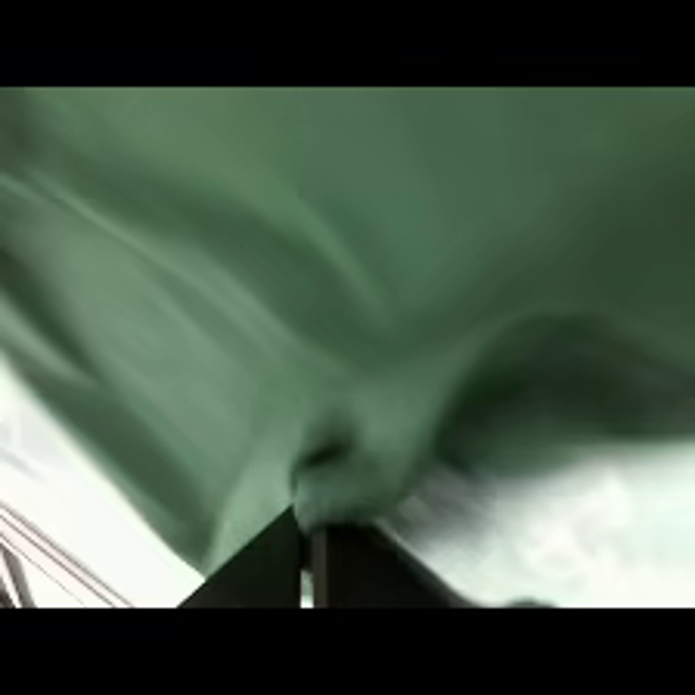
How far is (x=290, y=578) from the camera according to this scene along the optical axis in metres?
0.15

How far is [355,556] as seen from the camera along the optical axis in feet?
0.51

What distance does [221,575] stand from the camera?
0.474 feet

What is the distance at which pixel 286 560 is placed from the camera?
0.15 meters

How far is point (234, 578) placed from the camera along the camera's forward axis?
14.2cm

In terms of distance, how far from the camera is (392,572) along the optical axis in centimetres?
14.6
